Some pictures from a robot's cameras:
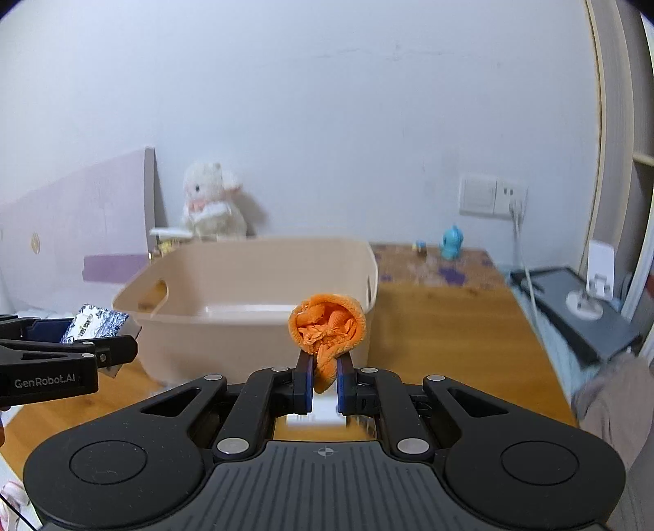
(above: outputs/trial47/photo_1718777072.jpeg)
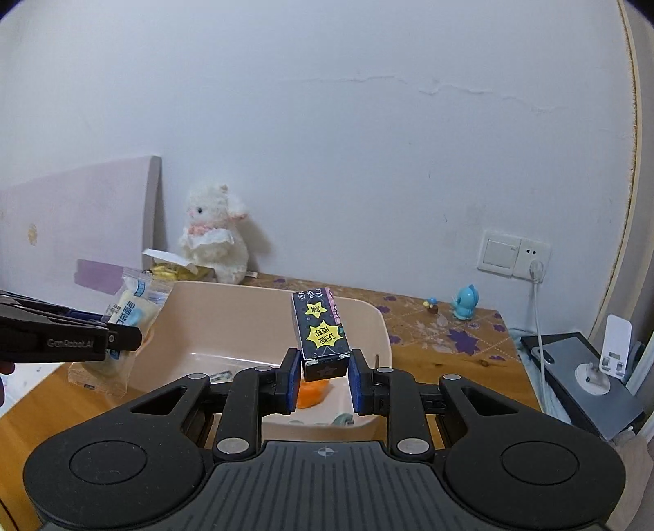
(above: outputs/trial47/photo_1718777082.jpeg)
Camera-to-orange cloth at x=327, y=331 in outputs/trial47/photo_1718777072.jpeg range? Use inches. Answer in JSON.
{"result_in": 5.0}

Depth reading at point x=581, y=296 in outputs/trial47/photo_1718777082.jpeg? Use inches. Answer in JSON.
{"result_in": 21.6}

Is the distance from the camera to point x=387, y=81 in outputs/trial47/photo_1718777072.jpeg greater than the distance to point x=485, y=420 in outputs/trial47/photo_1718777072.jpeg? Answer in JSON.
{"result": true}

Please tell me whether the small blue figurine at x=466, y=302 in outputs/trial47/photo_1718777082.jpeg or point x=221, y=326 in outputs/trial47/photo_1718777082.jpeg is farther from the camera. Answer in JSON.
{"result": "small blue figurine at x=466, y=302 in outputs/trial47/photo_1718777082.jpeg"}

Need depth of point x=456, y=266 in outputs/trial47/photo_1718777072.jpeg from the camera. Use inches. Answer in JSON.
{"result_in": 23.2}

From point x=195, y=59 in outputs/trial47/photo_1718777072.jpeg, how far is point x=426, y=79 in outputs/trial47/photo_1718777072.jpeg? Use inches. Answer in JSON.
{"result_in": 21.5}

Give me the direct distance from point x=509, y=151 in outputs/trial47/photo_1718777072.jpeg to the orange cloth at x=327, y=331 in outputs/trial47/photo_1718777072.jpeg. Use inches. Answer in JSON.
{"result_in": 26.4}

